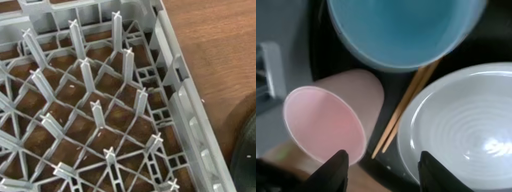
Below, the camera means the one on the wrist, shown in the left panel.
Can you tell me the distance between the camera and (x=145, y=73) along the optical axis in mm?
403

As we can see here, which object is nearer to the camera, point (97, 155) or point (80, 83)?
point (97, 155)

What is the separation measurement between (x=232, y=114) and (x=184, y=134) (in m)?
0.101

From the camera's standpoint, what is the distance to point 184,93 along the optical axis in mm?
325

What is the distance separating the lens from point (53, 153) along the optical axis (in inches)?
14.42

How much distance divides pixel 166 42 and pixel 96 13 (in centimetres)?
12.4

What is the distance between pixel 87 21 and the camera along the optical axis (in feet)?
1.390

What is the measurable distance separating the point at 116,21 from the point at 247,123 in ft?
0.758

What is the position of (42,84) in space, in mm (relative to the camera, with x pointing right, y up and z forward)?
(-107, 14, 364)

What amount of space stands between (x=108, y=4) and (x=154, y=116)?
0.562 ft

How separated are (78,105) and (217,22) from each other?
0.891 feet

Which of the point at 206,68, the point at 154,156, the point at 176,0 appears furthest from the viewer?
the point at 176,0

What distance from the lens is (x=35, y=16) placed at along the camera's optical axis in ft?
1.261

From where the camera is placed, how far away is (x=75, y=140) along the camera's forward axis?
372 millimetres

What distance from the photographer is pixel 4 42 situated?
41.0cm

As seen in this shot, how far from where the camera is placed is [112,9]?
0.410 m

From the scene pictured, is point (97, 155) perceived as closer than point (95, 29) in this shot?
Yes

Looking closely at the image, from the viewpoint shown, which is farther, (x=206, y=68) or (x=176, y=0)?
(x=176, y=0)

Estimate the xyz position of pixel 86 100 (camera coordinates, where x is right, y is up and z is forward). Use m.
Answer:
(-0.056, -0.006, 0.393)

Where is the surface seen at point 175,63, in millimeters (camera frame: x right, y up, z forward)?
(57, 38, 328)

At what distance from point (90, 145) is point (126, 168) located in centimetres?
5.7

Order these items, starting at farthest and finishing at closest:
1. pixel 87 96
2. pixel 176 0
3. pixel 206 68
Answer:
pixel 176 0 > pixel 206 68 > pixel 87 96

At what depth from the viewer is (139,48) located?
42.3 cm
